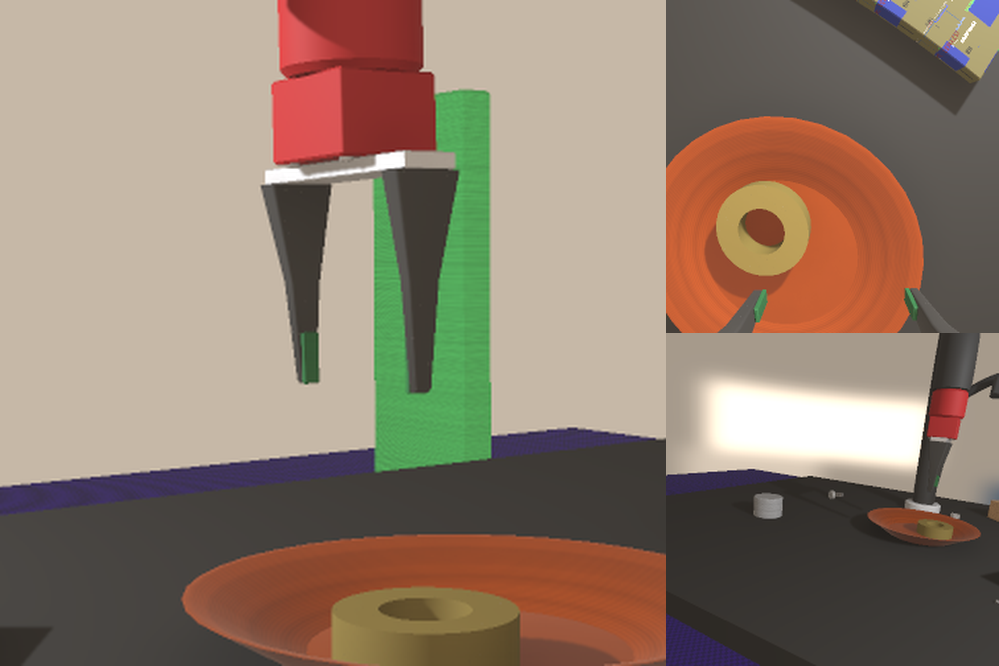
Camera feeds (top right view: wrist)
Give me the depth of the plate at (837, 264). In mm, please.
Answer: The camera is 243 mm from the plate at (837, 264).
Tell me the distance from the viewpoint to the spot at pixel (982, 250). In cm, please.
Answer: About 24.4 cm from the camera.
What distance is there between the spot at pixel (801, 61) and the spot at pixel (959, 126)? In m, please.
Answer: Looks like 0.122 m.
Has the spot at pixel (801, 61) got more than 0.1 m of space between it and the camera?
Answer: Yes.
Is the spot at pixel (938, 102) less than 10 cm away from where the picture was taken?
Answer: No.
